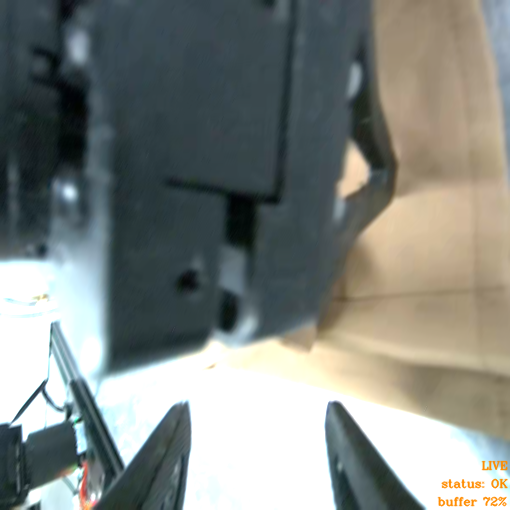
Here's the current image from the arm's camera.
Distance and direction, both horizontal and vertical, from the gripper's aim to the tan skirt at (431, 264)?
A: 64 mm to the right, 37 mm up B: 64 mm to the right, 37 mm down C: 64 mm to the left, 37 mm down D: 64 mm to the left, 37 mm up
A
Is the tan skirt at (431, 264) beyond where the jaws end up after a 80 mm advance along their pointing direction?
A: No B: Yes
A
